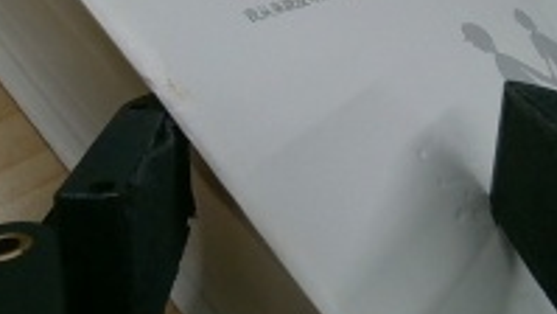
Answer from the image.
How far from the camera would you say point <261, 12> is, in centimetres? Somewhere near 10.6 centimetres.
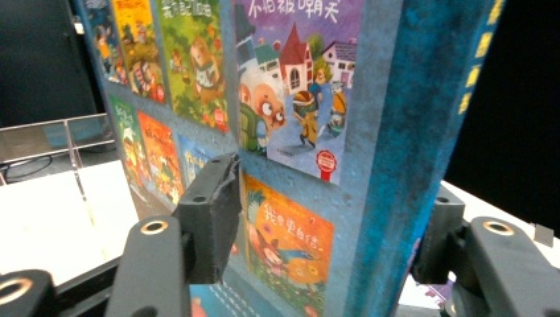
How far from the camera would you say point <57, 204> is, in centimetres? Somewhere near 40.3 centimetres.
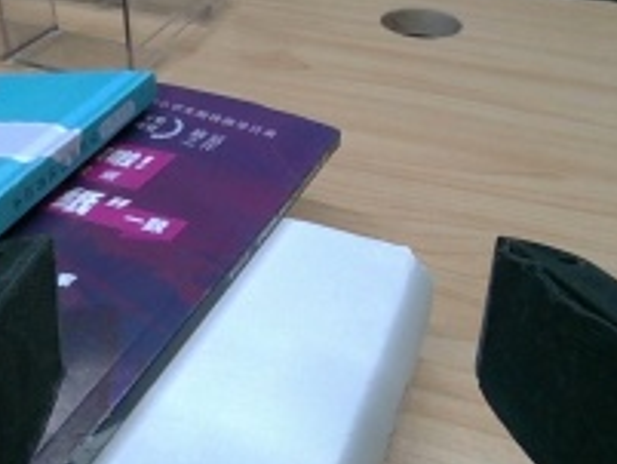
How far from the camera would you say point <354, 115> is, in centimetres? Somewhere near 33.7 centimetres.
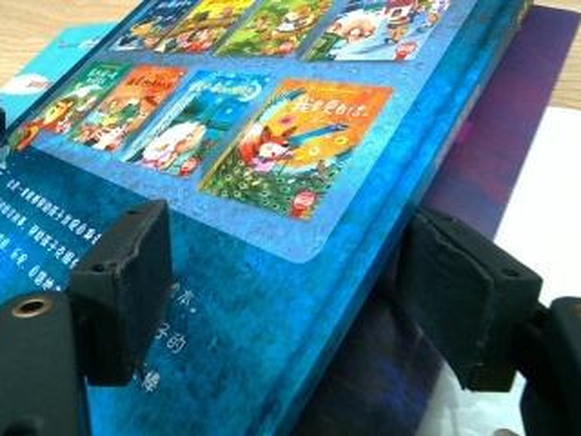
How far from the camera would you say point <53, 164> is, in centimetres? Somewhere near 15.9 centimetres.
